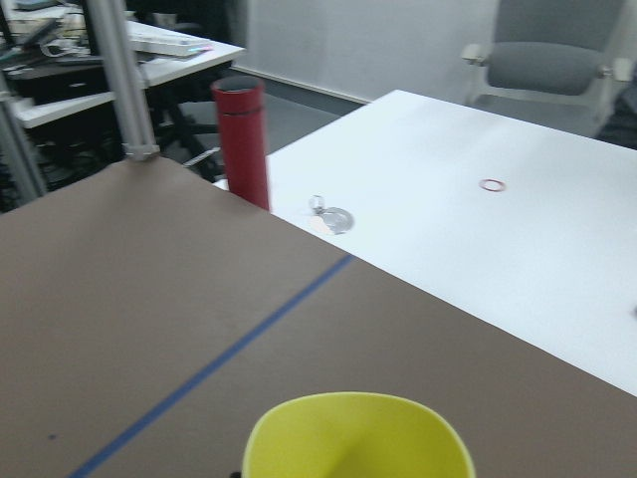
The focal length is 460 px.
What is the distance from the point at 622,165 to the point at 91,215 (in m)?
0.888

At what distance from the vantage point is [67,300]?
46.7 cm

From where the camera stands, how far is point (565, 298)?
58.6cm

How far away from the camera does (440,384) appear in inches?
14.95

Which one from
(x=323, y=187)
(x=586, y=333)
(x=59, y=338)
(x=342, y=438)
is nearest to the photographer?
(x=342, y=438)

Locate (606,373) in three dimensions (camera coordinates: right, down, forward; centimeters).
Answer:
(31.1, 14.4, 49.7)

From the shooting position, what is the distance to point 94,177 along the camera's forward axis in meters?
0.658

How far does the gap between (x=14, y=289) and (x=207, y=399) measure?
0.267 meters

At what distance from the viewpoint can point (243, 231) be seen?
0.548 meters

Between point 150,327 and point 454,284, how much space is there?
38.5 cm

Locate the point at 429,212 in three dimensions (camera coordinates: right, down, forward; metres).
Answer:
(0.178, -0.045, 0.741)

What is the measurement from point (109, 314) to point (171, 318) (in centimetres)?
6.3

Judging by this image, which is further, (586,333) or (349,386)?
(586,333)

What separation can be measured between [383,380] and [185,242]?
0.921 feet

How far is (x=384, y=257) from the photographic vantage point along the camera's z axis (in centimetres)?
66.0

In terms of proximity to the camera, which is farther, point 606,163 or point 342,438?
point 606,163

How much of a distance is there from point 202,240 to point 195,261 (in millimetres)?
38

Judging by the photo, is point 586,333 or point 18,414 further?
point 586,333

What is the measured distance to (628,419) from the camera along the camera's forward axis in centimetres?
34.9

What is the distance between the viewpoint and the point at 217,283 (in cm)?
47.8

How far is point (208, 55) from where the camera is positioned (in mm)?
1557

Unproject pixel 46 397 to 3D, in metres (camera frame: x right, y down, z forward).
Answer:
(-0.224, 0.129, 0.380)

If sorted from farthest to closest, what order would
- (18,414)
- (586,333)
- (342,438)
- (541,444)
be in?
(586,333)
(18,414)
(541,444)
(342,438)
